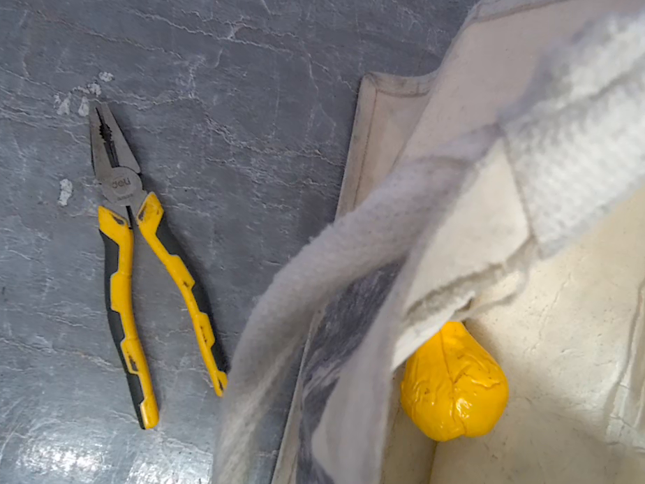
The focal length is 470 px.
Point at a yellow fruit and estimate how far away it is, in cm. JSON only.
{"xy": [456, 390], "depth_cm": 28.4}
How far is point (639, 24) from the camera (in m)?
0.063
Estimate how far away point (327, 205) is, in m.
0.324
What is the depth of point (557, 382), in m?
0.325
